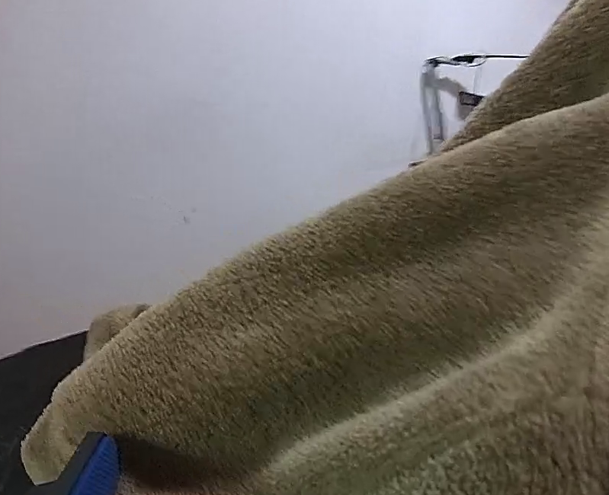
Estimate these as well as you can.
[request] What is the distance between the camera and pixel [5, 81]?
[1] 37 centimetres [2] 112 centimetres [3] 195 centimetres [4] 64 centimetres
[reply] [2]
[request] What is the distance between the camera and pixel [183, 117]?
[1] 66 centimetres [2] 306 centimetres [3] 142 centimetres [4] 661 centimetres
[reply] [3]
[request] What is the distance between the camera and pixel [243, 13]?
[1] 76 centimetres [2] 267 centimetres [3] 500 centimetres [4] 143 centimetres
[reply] [4]
